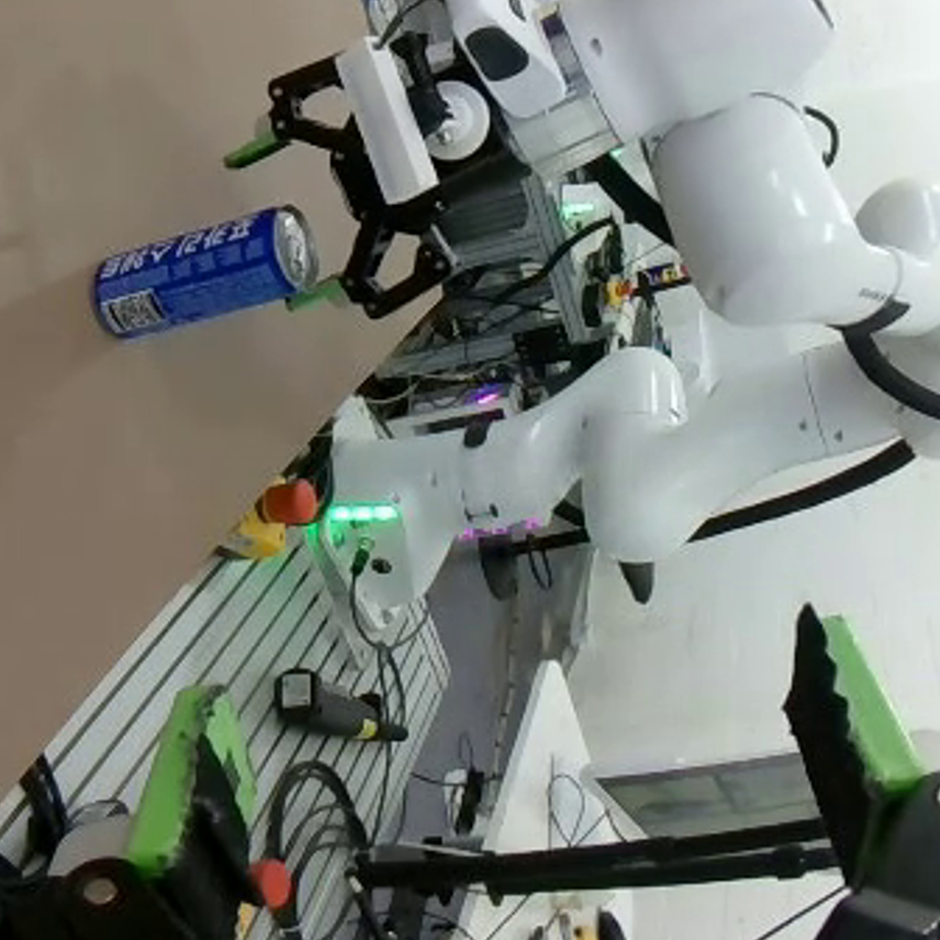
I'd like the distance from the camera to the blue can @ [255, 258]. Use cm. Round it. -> Roughly 55 cm from the viewpoint.
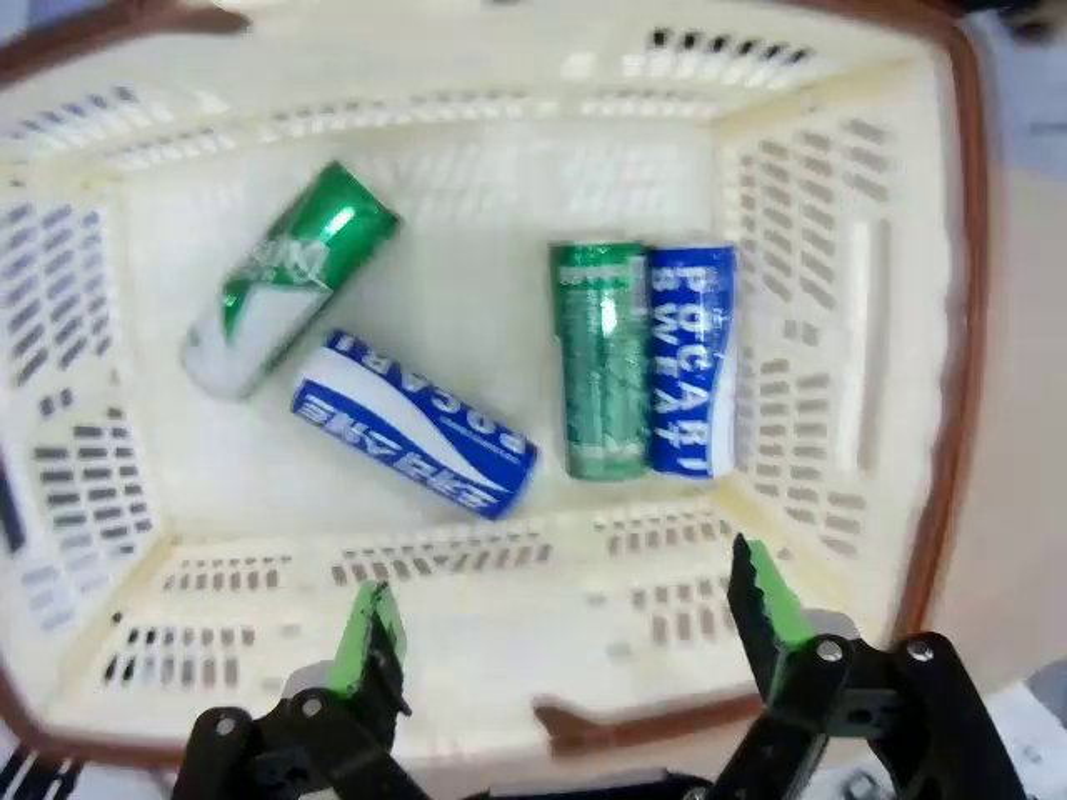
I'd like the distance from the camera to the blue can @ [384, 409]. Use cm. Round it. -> Roughly 30 cm from the viewpoint.
